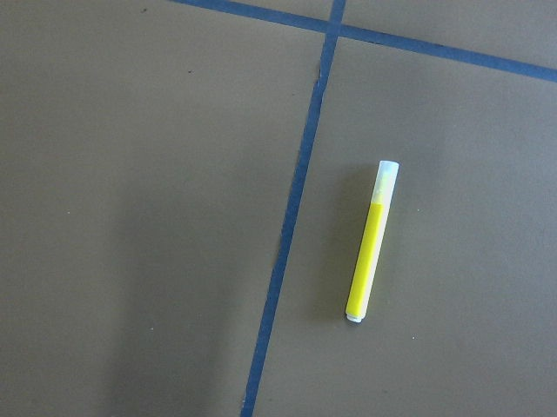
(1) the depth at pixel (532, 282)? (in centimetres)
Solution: 33.2 cm
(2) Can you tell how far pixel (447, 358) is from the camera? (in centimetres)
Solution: 33.4 cm
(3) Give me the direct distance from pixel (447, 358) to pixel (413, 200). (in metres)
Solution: 0.135 m
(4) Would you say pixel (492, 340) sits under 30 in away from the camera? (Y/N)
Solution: Y
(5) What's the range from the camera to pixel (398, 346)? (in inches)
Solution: 13.2 in
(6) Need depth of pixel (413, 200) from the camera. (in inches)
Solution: 13.2 in
